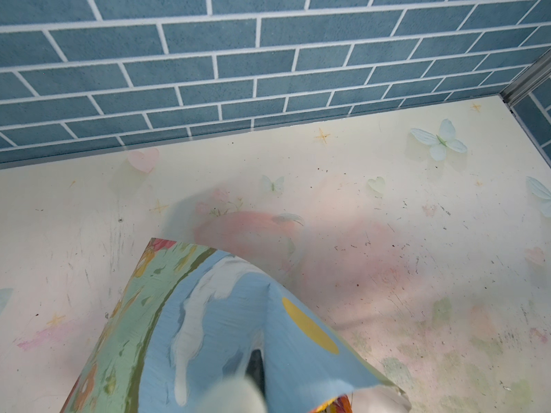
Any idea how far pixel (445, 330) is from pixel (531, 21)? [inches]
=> I get 21 inches.
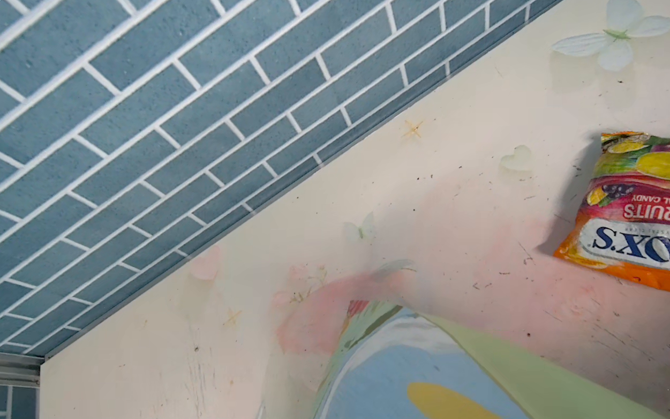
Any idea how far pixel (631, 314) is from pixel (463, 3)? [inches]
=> I get 14 inches.
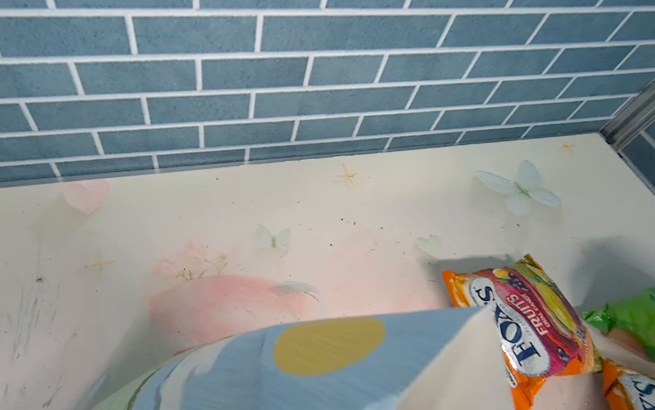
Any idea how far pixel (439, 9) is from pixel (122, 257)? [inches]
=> I get 17 inches.
